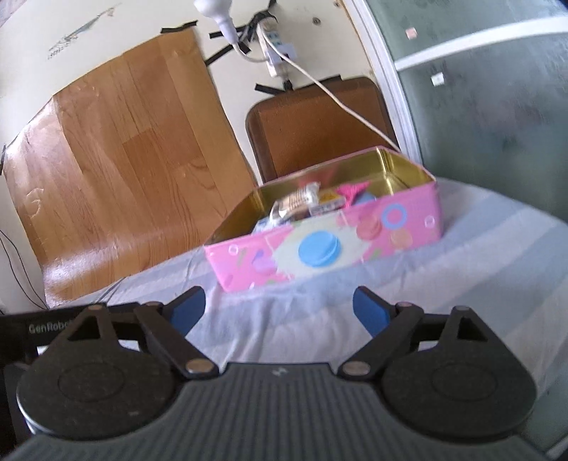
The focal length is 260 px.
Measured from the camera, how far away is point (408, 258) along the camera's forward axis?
0.248 metres

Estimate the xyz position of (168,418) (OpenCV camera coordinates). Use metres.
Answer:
(-0.021, 0.037, 0.038)

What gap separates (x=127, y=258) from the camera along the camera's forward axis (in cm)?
60.1

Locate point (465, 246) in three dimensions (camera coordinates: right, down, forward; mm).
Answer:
(193, 17, 220)

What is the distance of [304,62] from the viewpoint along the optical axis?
53.8 centimetres

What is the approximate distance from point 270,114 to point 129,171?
14.46 inches

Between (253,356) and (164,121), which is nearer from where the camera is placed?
(253,356)

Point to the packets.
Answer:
[302, 204]

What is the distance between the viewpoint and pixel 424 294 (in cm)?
19.5

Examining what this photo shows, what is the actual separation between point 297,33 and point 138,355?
2.274 feet

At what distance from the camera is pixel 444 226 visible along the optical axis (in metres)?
0.265

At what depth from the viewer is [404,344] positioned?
0.068 meters

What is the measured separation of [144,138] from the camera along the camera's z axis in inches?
21.21

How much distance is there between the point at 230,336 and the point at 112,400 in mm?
220

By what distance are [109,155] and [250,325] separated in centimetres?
55.5

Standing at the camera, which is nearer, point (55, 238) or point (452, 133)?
point (452, 133)

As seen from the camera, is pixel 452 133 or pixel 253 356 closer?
pixel 253 356

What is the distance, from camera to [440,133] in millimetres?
451
